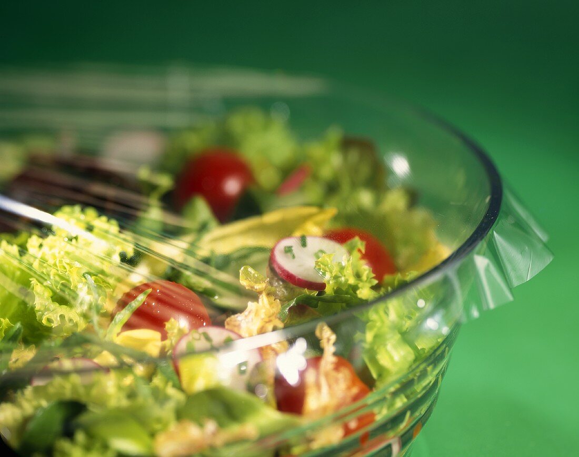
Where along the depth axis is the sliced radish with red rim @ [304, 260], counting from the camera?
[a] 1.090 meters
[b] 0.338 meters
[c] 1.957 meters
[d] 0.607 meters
b
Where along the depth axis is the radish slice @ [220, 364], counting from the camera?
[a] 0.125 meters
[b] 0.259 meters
b
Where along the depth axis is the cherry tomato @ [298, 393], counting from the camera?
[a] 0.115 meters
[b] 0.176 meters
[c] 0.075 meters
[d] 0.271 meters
d
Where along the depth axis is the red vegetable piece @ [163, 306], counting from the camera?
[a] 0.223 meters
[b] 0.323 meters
b
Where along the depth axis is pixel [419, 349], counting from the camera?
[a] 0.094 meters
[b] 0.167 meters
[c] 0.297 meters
c
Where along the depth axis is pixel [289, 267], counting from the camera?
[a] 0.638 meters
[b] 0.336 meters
b
